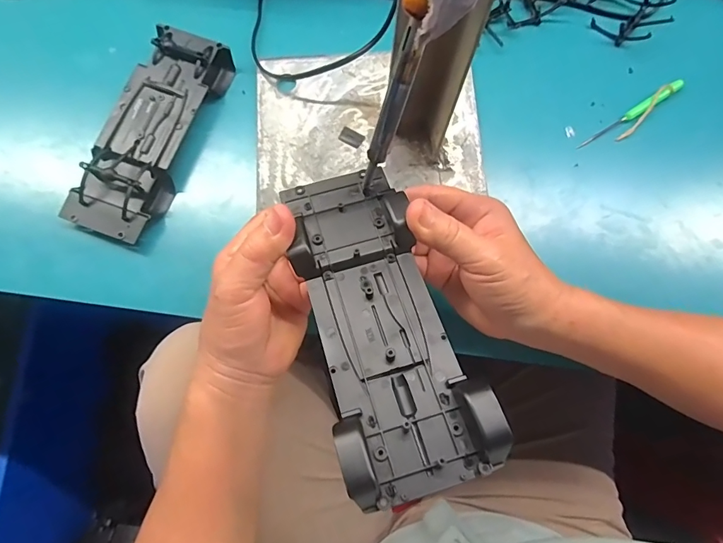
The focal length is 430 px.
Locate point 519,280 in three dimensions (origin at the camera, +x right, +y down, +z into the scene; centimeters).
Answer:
(9.6, 0.6, 26.2)

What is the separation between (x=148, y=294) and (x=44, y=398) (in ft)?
2.135

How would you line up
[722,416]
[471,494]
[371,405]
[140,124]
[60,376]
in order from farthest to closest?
[60,376]
[471,494]
[140,124]
[722,416]
[371,405]

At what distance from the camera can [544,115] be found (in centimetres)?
39.2

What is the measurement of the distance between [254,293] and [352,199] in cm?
8.6

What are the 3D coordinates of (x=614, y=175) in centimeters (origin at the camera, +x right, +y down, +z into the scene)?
(22.0, -8.3, 37.4)

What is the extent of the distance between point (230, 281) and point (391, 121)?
13.0 cm

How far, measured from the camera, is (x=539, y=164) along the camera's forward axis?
1.251 ft

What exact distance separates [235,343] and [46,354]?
76.3cm

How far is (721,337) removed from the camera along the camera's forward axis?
0.279m

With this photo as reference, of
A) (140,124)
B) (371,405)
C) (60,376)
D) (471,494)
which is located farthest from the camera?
(60,376)

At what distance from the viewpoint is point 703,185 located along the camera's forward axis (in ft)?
1.217

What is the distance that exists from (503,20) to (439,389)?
36.3 centimetres

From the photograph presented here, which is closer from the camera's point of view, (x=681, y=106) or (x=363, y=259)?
(x=363, y=259)

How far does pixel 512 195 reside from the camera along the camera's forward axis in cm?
37.5

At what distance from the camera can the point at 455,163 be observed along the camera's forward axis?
373 millimetres

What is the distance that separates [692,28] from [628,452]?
598 mm

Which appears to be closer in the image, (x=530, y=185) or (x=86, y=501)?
(x=530, y=185)

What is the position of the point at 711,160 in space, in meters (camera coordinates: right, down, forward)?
(0.306, -0.097, 0.376)

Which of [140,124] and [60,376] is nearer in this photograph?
[140,124]

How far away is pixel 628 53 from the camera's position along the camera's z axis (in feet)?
1.314

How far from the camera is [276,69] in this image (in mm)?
393

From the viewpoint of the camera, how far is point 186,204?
37.8 centimetres
